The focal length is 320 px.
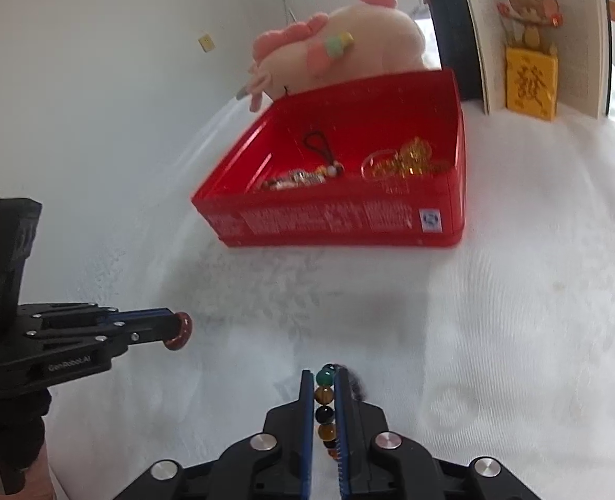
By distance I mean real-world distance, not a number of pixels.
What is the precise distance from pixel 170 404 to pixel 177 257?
0.195 metres

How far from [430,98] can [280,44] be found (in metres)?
0.256

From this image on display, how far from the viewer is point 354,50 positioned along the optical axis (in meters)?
0.414

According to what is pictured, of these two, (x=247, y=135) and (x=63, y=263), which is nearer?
(x=247, y=135)

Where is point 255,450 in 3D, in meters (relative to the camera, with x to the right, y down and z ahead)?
(-0.014, 0.050, 0.069)

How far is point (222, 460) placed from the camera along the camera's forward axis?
0.212ft

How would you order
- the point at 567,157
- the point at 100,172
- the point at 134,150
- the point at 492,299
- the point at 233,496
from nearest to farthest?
the point at 233,496 → the point at 492,299 → the point at 567,157 → the point at 100,172 → the point at 134,150

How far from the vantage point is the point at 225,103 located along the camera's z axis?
152.8cm

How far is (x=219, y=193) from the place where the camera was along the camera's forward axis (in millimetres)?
349

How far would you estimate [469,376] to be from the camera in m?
0.163

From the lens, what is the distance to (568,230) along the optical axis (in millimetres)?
195

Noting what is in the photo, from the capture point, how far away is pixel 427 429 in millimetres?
153

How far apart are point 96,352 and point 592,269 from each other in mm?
324

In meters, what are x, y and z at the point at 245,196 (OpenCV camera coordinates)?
(-0.054, -0.047, 0.272)

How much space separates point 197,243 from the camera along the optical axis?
0.381m

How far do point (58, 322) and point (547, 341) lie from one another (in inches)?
13.05

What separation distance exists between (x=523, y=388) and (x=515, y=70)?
1.217 feet

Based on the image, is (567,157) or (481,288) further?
(567,157)

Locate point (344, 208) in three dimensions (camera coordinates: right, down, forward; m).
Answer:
(0.028, -0.032, 0.244)

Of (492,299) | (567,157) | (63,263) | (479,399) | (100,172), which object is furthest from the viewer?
(100,172)

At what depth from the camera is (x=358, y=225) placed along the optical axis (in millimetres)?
253

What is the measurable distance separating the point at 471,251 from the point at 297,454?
0.671ft

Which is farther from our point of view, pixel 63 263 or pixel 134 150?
pixel 134 150
